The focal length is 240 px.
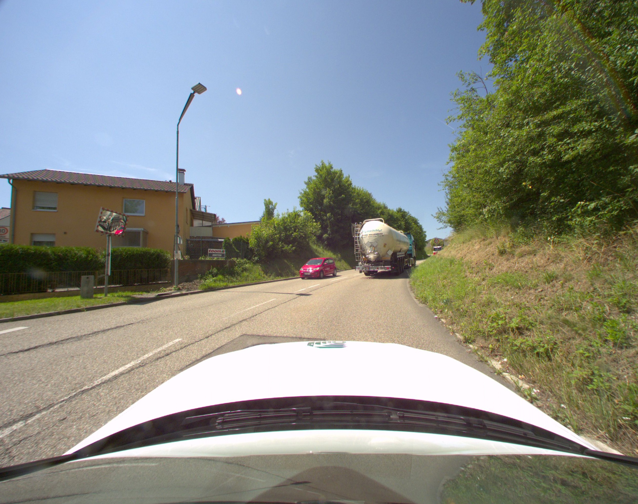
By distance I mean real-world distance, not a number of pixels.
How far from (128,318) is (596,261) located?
9923mm

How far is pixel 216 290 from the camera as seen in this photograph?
37.5 ft

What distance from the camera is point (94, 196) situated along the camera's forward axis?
54.2 ft

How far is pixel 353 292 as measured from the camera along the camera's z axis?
1032 centimetres

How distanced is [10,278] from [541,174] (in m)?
16.8

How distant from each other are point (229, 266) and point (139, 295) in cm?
506

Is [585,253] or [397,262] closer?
[585,253]

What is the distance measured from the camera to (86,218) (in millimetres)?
16217

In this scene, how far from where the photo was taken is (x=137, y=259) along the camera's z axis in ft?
37.7

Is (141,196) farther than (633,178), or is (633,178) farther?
(141,196)

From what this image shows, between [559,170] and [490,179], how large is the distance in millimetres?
1380

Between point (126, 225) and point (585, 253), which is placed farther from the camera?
point (126, 225)

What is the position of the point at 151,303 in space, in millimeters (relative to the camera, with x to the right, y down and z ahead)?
(-6236, 1893, 8672)

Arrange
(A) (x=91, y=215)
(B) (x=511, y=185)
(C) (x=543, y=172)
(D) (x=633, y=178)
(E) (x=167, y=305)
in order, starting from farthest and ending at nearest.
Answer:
1. (A) (x=91, y=215)
2. (E) (x=167, y=305)
3. (B) (x=511, y=185)
4. (C) (x=543, y=172)
5. (D) (x=633, y=178)

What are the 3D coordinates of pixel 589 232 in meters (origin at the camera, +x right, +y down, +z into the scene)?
(4.60, -0.31, 4.13)

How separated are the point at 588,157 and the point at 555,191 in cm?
154

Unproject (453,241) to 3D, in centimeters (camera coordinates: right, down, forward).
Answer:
(688, -47, 1268)

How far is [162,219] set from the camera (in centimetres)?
1802

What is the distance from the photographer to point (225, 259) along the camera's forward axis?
1612cm

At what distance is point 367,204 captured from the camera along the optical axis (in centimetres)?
4150

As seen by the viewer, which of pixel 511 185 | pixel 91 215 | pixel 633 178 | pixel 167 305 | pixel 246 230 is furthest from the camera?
pixel 246 230

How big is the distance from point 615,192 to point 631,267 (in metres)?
1.90

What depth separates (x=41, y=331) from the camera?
542 centimetres
